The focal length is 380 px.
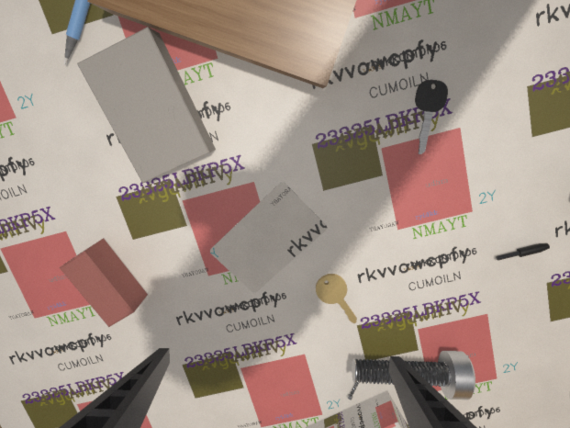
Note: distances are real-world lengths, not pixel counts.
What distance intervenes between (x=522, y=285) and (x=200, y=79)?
31.0 centimetres

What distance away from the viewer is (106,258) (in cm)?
30.7

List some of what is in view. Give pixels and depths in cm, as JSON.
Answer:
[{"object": "box", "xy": [147, 104], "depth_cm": 26.5}, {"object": "key", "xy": [334, 293], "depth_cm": 32.4}, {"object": "bolt", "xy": [440, 373], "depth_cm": 31.8}, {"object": "block", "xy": [105, 282], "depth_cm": 29.4}, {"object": "card", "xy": [268, 238], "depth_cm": 31.5}]

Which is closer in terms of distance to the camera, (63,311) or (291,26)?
(291,26)

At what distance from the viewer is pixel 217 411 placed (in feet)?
1.192

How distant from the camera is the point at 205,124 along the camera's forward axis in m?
0.292

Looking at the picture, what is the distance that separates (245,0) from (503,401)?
398 mm

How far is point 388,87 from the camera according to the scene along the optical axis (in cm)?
28.2

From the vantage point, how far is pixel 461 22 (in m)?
0.269

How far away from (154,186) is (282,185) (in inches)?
4.01

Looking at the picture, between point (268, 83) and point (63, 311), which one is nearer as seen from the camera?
point (268, 83)

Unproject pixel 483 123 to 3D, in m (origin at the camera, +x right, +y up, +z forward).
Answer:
(0.149, 0.068, 0.288)

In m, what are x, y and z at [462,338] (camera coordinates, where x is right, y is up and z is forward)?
(0.156, -0.109, 0.337)

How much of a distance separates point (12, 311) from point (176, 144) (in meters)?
0.223

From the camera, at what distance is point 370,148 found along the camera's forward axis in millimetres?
294

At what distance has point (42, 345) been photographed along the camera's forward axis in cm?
34.8

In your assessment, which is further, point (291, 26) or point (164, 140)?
point (164, 140)

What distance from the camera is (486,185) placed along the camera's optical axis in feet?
0.985
